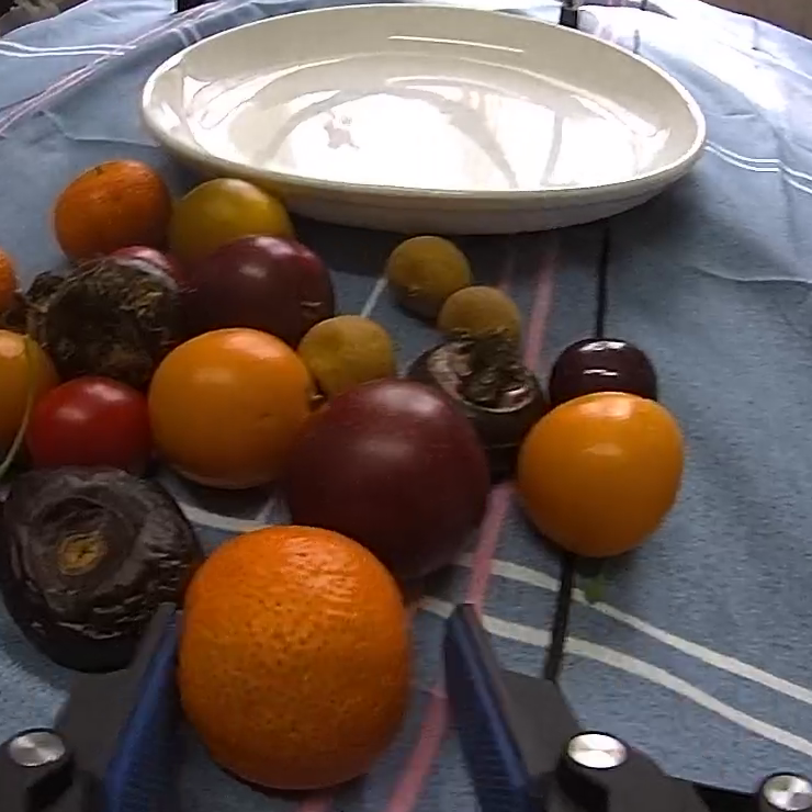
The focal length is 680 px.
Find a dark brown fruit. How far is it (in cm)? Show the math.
Position in the image: (385, 469)
Endpoints: (308, 426), (480, 517)
Size in pixels = √((480 - 308)² + (517 - 426)²) = 195 px
Physical size ≈ 3.9 cm
Depth = focal length · physical size / size in pixels = 680 · 3.9 / 195 = 13.6 cm
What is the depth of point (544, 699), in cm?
8.9
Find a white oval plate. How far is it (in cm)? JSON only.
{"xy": [380, 116], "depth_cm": 29.7}
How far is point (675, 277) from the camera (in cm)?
21.4
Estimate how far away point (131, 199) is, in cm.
21.5
